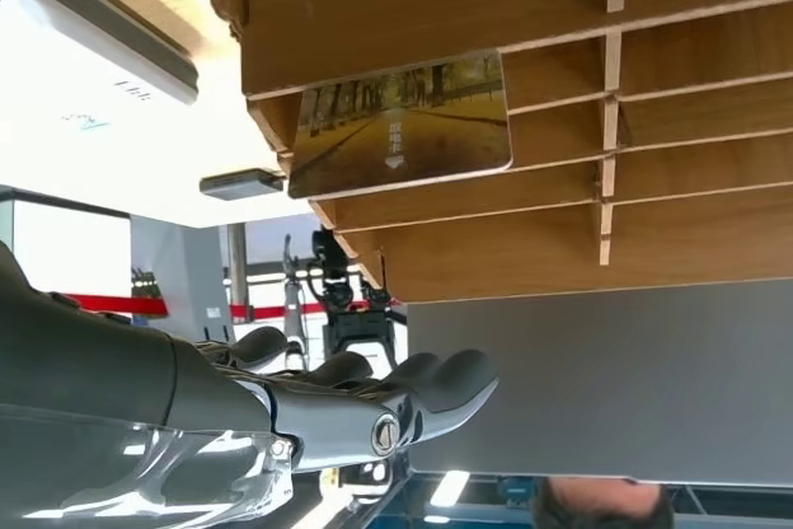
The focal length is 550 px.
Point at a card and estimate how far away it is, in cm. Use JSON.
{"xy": [400, 129], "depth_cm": 13.5}
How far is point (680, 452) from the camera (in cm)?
30.8
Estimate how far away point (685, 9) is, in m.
0.122
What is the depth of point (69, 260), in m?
3.534
